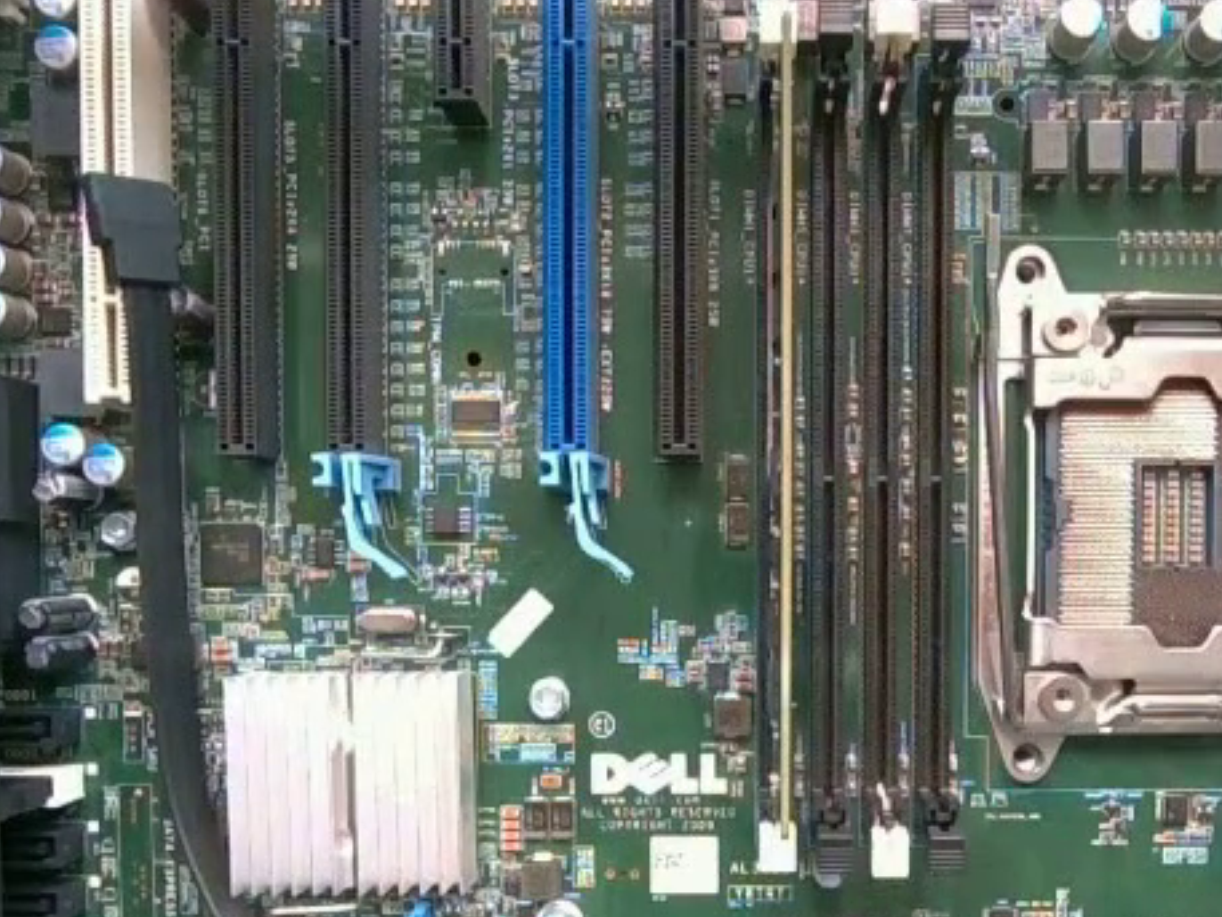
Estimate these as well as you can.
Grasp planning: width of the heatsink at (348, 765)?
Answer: 4.6 centimeters.
